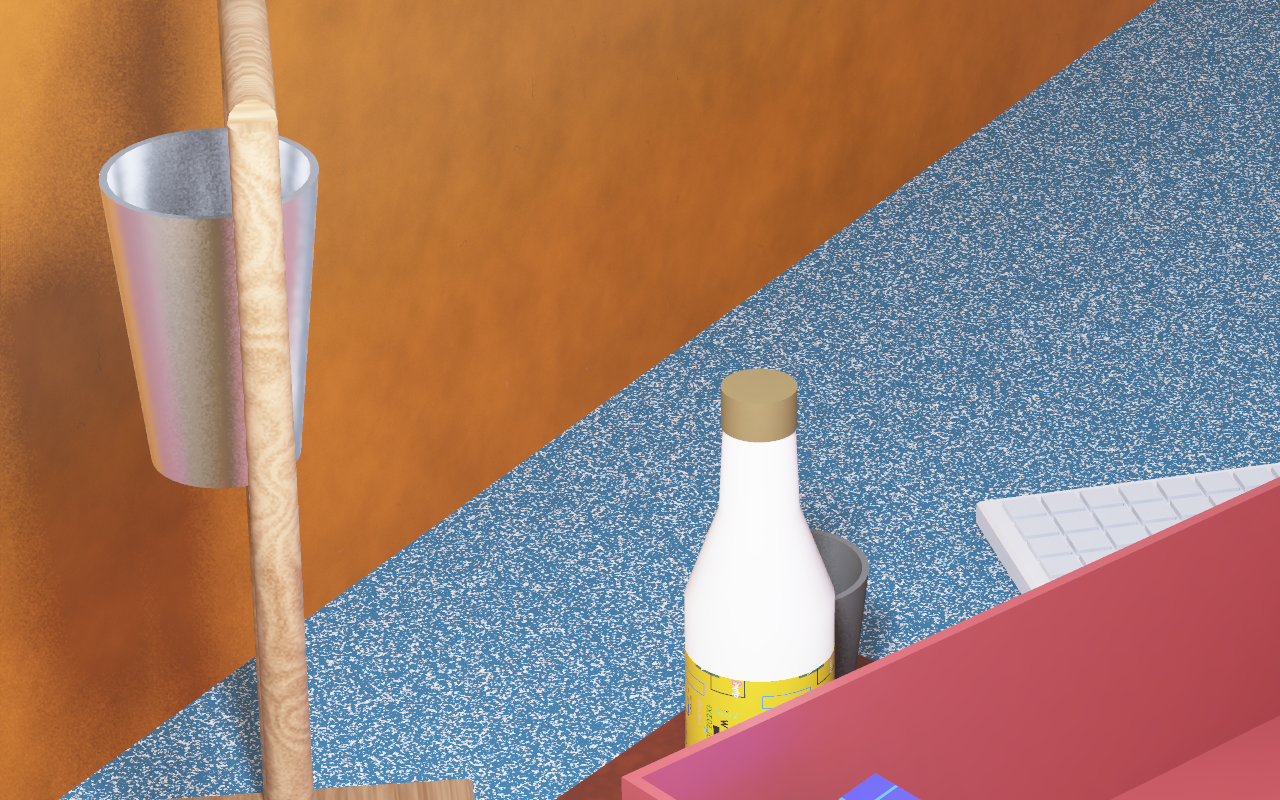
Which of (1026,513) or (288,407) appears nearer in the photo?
(288,407)

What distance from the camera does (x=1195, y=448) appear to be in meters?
2.26

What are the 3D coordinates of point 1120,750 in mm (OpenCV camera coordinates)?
(202, 148, 1970)

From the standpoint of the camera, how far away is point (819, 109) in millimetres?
2681

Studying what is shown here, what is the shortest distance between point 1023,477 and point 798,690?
410 millimetres

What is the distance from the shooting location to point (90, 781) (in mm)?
2007

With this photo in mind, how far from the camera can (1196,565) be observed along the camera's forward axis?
1.96 meters

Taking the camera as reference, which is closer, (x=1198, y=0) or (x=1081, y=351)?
(x=1081, y=351)

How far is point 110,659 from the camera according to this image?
2.21 m

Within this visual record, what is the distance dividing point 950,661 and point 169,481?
0.49 meters

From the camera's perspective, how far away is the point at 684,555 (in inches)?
85.67

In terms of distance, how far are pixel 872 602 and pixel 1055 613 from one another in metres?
0.23

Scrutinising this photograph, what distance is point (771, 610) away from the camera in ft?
6.03

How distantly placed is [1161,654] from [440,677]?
0.33m

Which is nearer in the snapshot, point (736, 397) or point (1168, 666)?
point (736, 397)

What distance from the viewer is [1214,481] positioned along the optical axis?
2.20 m

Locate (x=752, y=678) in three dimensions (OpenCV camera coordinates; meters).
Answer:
(0.044, 0.110, 1.849)
